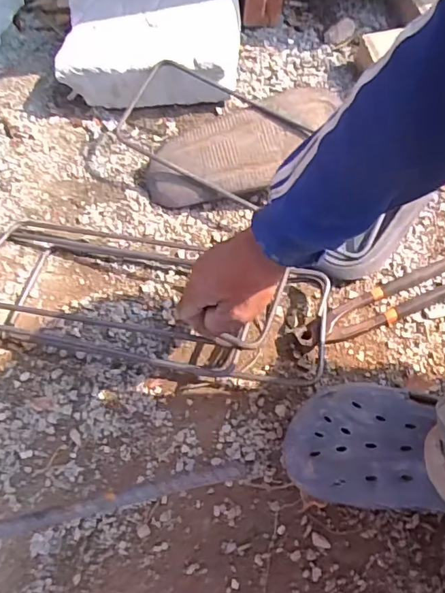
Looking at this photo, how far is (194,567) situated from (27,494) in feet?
0.583

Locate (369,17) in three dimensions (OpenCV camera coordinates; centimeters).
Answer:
(24.4, -46.2, 78.9)

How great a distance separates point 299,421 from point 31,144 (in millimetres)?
527

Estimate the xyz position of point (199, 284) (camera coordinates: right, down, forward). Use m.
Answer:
(-0.020, -0.011, 0.450)

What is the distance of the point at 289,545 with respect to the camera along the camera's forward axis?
0.469 m

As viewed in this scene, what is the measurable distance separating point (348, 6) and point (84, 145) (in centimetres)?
48.1

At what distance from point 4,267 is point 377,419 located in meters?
0.463

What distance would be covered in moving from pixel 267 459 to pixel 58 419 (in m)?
0.221

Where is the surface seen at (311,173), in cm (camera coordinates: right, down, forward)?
(6.5, -9.0, 35.8)

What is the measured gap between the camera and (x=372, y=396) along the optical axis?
0.474 m

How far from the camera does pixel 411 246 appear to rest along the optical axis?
1.947ft

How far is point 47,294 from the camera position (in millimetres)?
618

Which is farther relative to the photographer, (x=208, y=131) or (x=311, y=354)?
(x=208, y=131)

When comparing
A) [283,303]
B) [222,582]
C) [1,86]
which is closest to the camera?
[222,582]

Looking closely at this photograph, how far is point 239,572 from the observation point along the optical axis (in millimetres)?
465

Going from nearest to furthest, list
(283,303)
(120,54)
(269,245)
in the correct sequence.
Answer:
1. (269,245)
2. (283,303)
3. (120,54)

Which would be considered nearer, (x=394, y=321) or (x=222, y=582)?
(x=222, y=582)

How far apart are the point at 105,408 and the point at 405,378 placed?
1.032 ft

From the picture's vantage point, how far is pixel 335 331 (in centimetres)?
54.2

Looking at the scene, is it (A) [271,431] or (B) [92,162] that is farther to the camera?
(B) [92,162]

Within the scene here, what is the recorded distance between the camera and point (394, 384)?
1.710 feet

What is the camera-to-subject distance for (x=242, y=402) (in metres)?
0.531

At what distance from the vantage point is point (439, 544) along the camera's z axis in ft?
1.490
